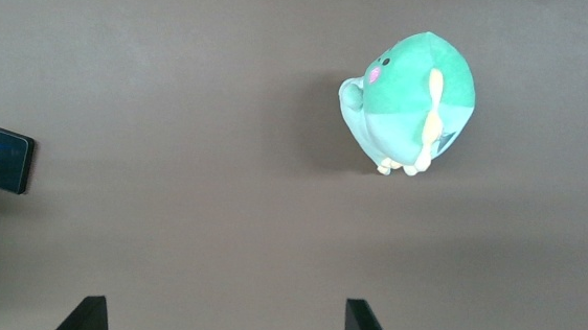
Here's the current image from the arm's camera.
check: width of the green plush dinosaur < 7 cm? no
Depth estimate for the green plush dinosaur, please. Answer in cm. 36.9
